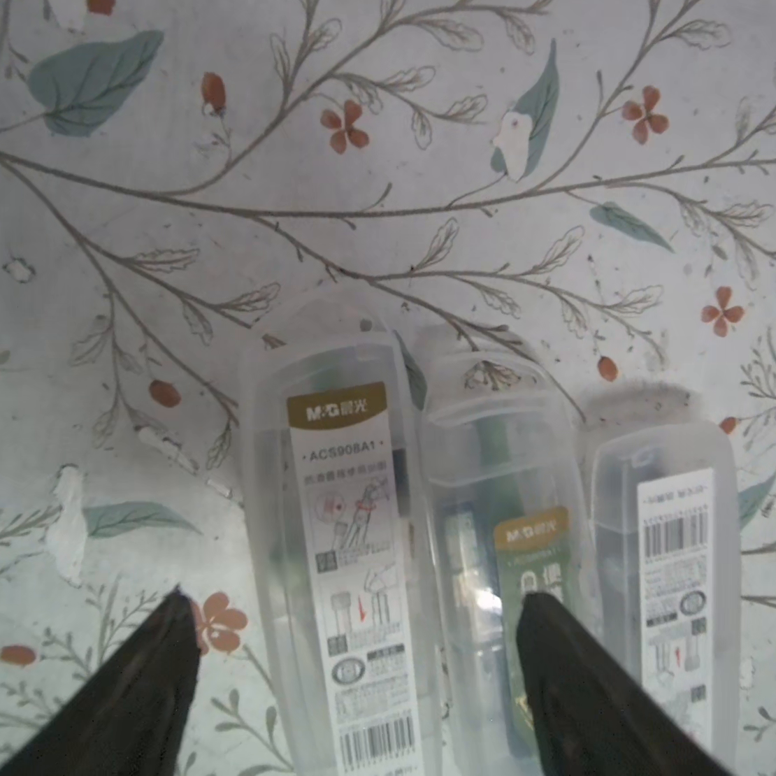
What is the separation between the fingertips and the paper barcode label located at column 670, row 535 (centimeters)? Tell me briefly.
The gap is 9.5 cm.
